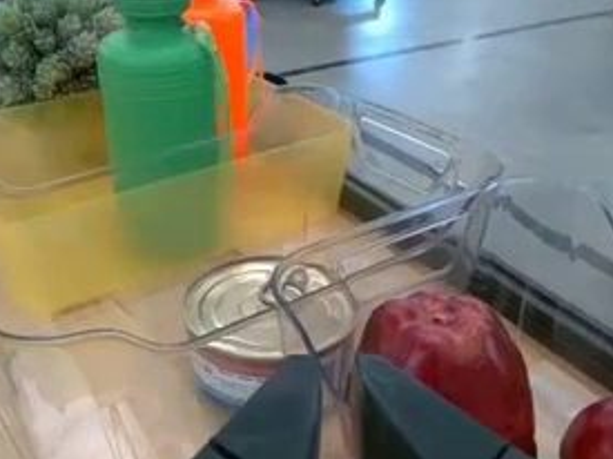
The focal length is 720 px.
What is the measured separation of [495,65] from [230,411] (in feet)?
11.97

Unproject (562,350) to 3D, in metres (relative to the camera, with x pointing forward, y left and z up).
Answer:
(0.394, -0.137, -0.066)

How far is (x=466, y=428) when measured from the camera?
0.259ft

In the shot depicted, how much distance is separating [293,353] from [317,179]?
19.6cm

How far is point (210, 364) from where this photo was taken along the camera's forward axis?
33.4cm

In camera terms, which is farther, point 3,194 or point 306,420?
point 3,194

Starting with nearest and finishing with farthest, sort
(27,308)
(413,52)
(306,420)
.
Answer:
(306,420)
(27,308)
(413,52)

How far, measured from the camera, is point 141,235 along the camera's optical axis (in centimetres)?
43.3

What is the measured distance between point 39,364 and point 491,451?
13.96 inches

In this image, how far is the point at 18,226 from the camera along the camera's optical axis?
0.39 m

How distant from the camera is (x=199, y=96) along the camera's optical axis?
43.3cm

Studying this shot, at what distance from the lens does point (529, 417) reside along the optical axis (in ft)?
0.88

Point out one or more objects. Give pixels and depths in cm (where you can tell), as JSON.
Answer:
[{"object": "clear tray", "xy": [88, 440]}, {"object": "tin", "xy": [257, 301], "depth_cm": 36.0}]

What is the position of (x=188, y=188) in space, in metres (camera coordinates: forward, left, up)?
(0.438, 0.072, 0.025)

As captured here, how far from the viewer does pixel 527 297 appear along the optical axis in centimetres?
41.4

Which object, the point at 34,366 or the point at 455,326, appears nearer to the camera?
the point at 455,326

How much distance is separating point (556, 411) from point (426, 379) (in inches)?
5.28

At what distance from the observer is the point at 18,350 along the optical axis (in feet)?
1.28
